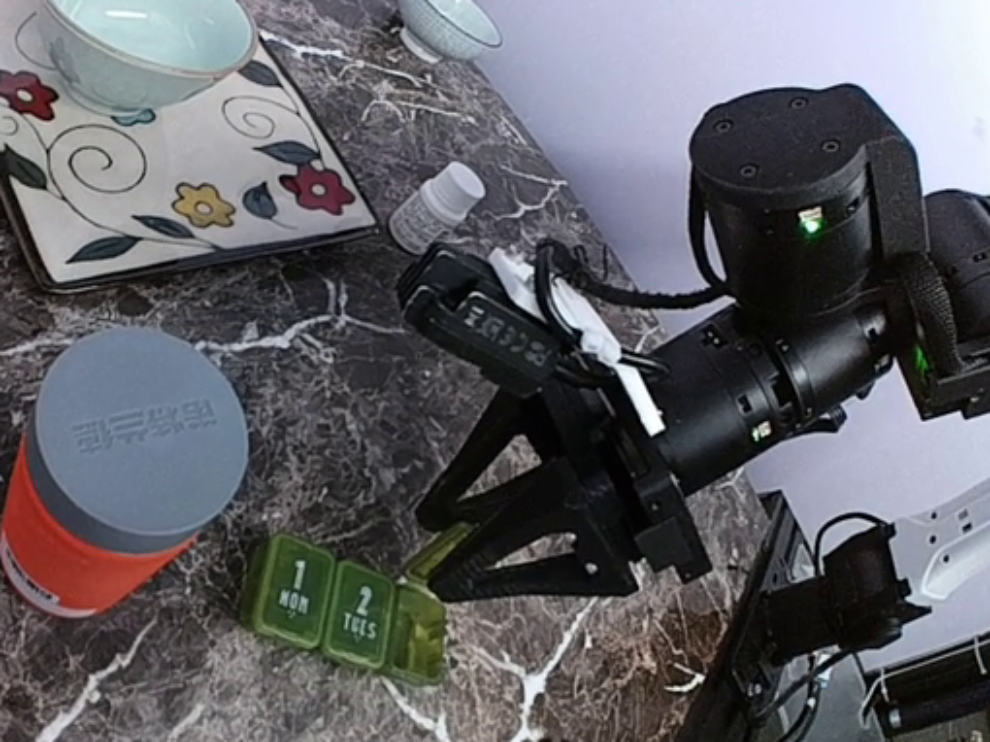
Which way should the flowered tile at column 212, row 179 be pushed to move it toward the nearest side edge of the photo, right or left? Left
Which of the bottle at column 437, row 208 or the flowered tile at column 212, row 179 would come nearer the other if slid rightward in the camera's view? The flowered tile
